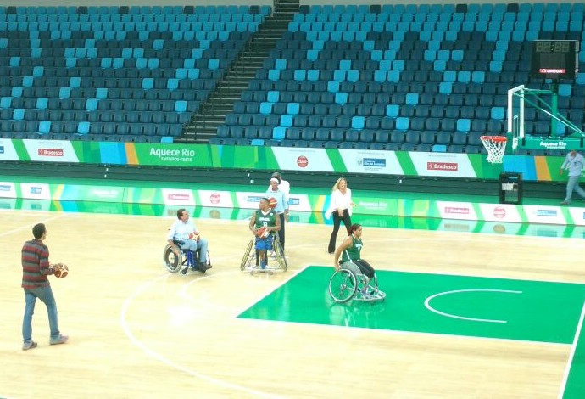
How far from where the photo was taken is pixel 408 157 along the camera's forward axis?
94.4 ft

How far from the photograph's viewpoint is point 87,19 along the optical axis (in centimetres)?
3862

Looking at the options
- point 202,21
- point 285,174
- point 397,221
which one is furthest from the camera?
point 202,21

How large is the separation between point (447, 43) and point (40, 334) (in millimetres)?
21738

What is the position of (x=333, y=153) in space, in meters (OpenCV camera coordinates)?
(1.28, -1.44, 29.48)

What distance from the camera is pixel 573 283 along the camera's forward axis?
18297 mm

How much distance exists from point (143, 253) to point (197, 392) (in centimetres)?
943

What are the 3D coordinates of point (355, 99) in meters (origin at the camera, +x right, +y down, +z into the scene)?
(2.12, -3.34, 31.67)

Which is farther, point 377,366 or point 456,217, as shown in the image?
point 456,217

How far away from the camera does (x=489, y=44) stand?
106ft

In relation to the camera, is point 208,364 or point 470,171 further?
point 470,171

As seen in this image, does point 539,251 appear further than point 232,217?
No

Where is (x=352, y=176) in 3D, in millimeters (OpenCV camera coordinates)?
(1882, -734, 29766)

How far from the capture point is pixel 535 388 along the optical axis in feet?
39.9

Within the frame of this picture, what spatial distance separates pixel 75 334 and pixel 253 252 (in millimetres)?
6918

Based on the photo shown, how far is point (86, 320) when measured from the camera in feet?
50.3

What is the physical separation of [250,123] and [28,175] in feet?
26.4

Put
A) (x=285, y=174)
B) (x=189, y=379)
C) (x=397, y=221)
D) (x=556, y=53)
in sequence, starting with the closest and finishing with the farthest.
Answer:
(x=189, y=379), (x=556, y=53), (x=397, y=221), (x=285, y=174)

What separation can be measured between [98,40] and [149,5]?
144 inches

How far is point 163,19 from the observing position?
37.7m

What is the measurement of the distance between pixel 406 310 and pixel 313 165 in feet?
45.6

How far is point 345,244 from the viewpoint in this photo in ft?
53.8

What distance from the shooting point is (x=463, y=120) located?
1173 inches
